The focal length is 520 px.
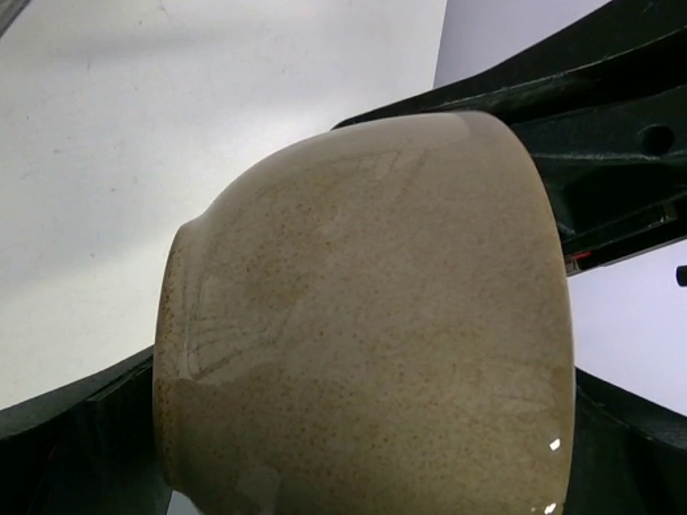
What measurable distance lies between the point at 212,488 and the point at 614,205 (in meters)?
0.130

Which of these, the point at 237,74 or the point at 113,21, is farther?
the point at 237,74

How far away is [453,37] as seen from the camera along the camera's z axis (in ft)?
2.104

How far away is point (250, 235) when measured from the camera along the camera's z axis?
91 mm

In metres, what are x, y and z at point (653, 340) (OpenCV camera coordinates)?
(0.400, 0.107, 0.635)

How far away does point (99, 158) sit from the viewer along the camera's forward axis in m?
0.302

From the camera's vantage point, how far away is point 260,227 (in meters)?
0.091

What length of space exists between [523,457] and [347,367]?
0.093 ft

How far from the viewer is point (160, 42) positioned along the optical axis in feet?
1.014

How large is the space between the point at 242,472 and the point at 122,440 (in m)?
0.036

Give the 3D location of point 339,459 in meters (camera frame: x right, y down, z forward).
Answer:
(-0.001, 0.030, 0.075)

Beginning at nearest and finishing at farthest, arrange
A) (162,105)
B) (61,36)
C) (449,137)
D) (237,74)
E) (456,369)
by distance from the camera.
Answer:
(456,369) → (449,137) → (61,36) → (162,105) → (237,74)

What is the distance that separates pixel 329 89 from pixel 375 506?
0.428 metres

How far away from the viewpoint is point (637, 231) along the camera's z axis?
150 millimetres

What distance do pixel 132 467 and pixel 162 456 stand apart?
0.073ft

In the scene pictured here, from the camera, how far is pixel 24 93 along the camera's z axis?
258 millimetres

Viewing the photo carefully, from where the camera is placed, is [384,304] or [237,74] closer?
[384,304]

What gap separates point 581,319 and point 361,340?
0.690 m

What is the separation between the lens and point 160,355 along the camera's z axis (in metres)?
0.090

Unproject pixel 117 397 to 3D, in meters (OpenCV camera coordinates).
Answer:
(-0.044, 0.027, 0.101)

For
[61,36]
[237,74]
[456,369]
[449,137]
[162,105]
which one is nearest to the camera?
[456,369]

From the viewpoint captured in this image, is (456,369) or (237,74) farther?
(237,74)

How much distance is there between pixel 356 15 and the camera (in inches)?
17.85
